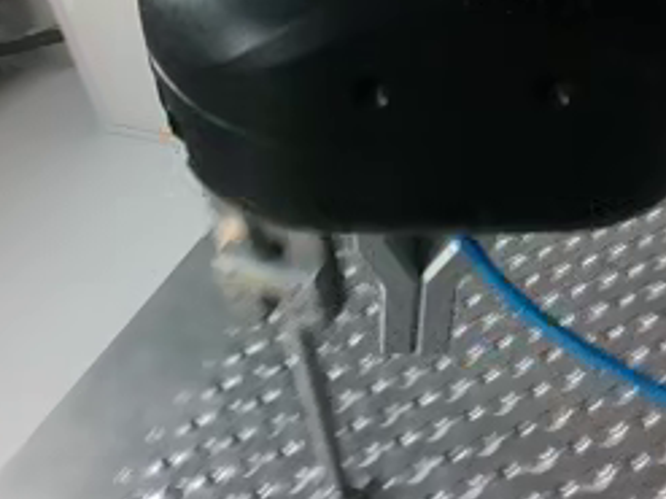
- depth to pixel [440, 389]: 0.323 m.
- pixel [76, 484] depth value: 0.312 m.
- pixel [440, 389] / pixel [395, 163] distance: 0.248 m.
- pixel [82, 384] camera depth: 0.352 m.
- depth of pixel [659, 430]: 0.294 m.
